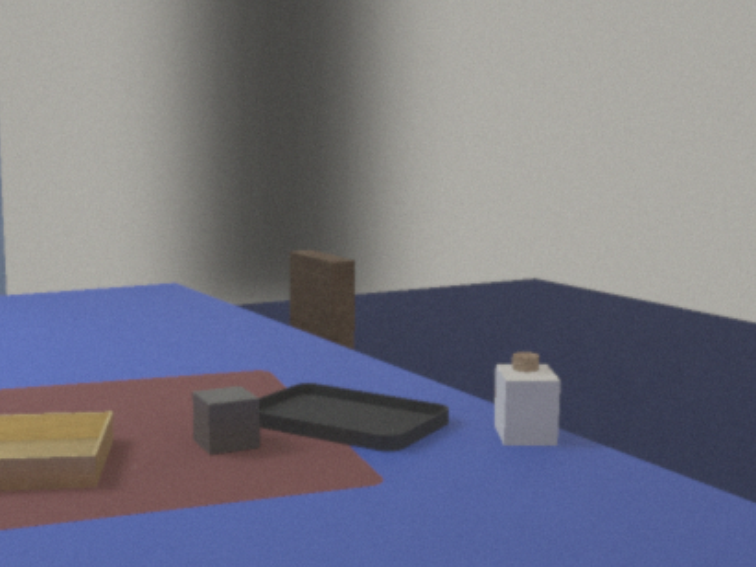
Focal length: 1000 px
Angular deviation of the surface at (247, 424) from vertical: 0°
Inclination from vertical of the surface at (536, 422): 0°
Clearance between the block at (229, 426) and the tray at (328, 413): 25 mm
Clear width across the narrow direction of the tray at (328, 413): 117 mm
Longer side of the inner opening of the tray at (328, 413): 176 mm
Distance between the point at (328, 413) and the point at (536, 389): 218 mm
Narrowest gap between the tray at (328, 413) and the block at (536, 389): 45 mm
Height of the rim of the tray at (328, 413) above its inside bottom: 12 mm
